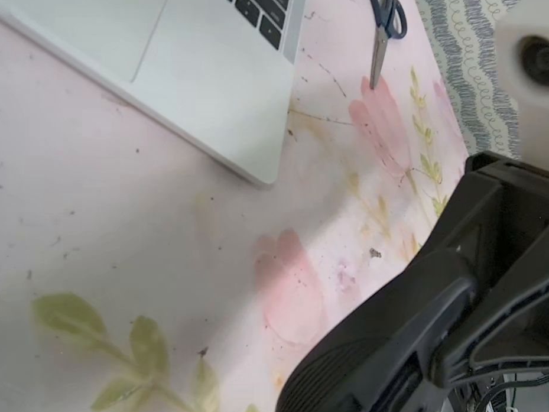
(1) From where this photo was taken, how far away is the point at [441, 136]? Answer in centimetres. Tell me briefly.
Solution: In this image, the depth of the point at [441, 136] is roughly 49.9 cm.
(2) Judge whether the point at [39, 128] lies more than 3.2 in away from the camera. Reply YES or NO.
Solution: YES.
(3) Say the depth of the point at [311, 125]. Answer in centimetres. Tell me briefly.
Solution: In camera coordinates, the point at [311, 125] has a depth of 29.8 cm.
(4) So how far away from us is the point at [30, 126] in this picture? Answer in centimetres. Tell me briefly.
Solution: The distance between the lens and the point at [30, 126] is 17.4 cm.
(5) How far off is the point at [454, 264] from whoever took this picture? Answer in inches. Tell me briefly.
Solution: Along the camera's viewing axis, the point at [454, 264] is 5.1 in out.
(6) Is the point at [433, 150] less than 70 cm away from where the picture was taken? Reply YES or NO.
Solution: YES.
